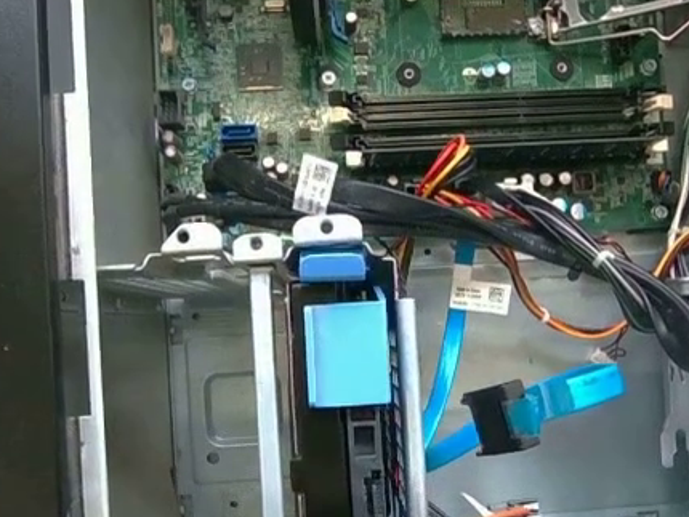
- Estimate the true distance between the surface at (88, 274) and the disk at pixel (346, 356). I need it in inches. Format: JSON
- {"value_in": 2.6}
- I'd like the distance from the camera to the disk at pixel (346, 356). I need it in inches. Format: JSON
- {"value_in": 6.3}
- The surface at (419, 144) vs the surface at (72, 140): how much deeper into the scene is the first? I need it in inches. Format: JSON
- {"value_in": 5.8}
